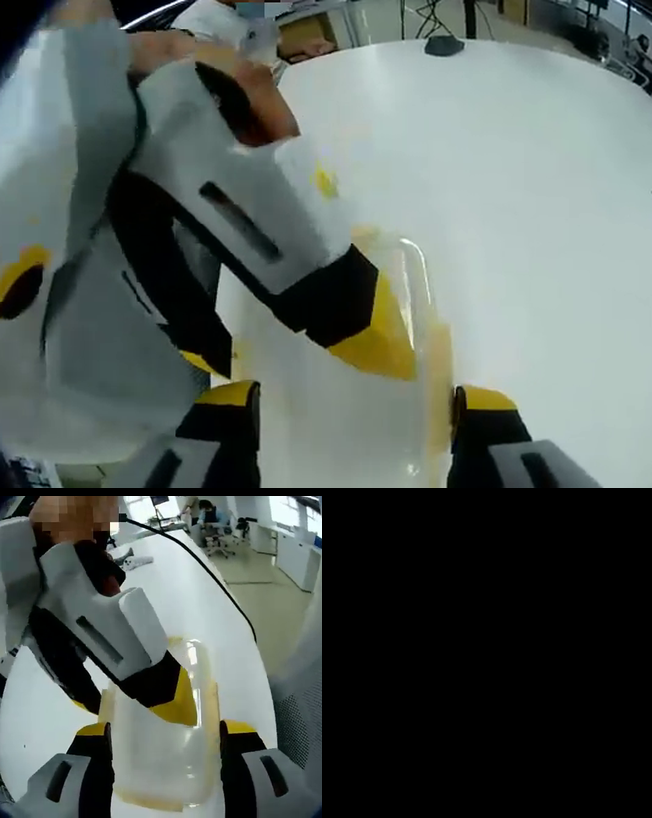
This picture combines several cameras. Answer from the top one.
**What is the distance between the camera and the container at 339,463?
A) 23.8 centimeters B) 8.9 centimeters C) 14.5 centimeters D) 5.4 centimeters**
C) 14.5 centimeters

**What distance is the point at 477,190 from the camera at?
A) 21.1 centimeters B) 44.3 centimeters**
A) 21.1 centimeters

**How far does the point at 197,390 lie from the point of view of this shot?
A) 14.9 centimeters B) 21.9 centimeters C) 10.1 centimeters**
B) 21.9 centimeters

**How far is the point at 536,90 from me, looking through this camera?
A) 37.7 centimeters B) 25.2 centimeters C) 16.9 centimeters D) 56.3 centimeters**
B) 25.2 centimeters

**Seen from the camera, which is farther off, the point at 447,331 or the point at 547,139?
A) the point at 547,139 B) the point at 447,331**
A) the point at 547,139

